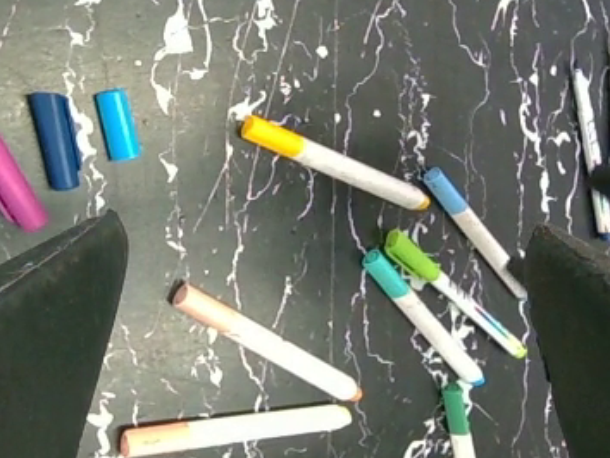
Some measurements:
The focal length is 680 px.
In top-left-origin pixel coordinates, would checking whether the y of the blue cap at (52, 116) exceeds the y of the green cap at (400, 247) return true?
no
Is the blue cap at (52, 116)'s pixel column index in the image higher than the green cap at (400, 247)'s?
no
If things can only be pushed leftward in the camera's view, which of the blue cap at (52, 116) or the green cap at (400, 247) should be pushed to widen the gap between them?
the blue cap
